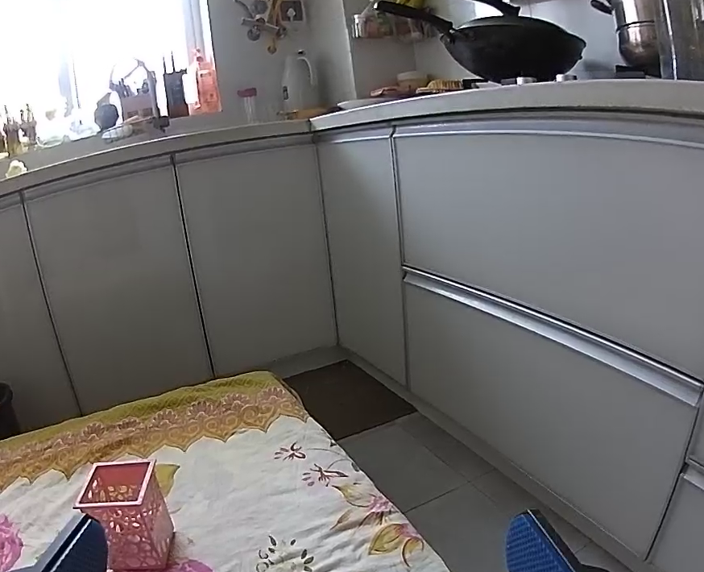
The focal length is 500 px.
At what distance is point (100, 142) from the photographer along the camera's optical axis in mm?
1528

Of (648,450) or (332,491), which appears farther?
(648,450)

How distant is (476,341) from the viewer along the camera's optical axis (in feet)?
3.105

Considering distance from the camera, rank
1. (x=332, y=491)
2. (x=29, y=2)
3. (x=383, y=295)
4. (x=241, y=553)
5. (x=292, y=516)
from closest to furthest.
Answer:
(x=241, y=553) < (x=292, y=516) < (x=332, y=491) < (x=383, y=295) < (x=29, y=2)

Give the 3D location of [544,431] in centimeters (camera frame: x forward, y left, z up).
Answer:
(80.8, -34.5, -24.3)

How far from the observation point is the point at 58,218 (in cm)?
107.3

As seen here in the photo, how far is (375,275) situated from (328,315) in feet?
1.019

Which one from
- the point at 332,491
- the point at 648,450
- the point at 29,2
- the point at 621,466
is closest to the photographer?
the point at 332,491

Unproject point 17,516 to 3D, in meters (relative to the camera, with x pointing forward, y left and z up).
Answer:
(0.491, 0.440, -0.285)

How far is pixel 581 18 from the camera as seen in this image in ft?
3.518

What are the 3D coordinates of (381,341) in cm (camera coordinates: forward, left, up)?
(129.8, -7.7, -14.5)

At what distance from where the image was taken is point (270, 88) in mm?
1764

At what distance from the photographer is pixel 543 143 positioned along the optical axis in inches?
27.42

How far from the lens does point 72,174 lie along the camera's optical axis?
1.071 metres

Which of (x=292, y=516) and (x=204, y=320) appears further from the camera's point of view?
(x=204, y=320)

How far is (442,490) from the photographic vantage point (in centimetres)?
97.4

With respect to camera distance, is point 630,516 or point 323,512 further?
point 630,516

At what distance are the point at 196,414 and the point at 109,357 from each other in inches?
24.29

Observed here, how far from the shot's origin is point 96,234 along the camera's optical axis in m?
1.130

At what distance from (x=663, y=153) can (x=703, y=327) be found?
0.218 m

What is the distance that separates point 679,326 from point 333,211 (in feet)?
3.229

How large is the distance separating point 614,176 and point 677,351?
242 millimetres

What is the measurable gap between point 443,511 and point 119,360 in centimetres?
90.5
